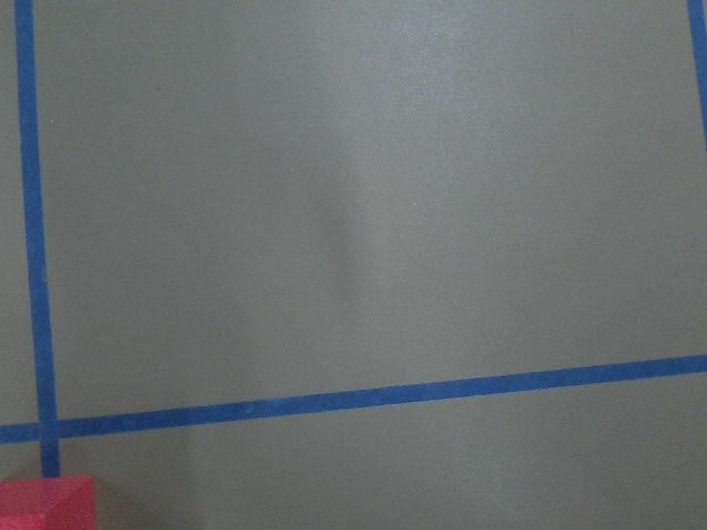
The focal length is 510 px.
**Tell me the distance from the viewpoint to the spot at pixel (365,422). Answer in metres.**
About 0.287 metres.

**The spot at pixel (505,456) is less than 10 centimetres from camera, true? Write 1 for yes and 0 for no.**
0

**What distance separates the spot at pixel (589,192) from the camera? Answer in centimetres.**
That's 30.0 centimetres.

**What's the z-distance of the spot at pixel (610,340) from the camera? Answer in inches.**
The depth is 11.6 inches.

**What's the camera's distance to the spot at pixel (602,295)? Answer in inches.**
I'd say 11.7 inches.

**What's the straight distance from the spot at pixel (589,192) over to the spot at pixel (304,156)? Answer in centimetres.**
I get 16.9 centimetres.

